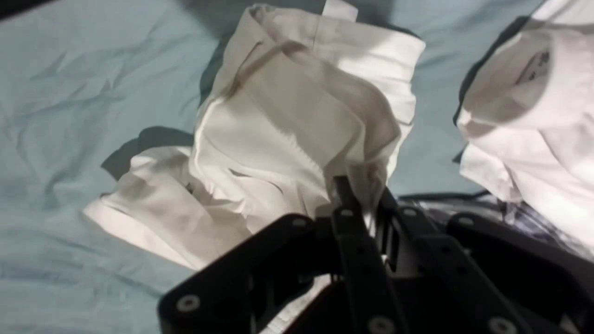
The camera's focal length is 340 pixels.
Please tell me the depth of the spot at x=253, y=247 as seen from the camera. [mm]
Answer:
The spot at x=253, y=247 sits about 108 mm away.
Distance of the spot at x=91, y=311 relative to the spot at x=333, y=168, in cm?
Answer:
Somewhere around 59.9 cm.
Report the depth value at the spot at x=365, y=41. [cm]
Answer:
Looks like 27.7 cm.
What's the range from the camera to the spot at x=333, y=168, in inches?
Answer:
It's about 6.8 in away.
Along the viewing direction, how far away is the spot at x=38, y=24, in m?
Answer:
I'd estimate 0.308 m.
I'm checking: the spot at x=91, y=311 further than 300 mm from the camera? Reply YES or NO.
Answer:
YES.
